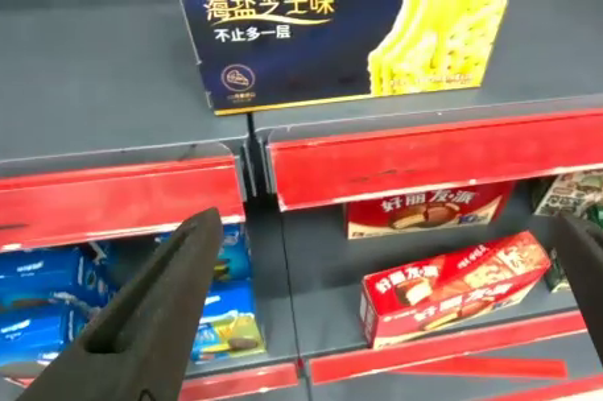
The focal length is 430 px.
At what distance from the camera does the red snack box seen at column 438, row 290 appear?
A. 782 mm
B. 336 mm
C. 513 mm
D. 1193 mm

C

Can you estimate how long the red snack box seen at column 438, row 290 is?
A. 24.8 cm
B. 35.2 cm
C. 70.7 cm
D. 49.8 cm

A

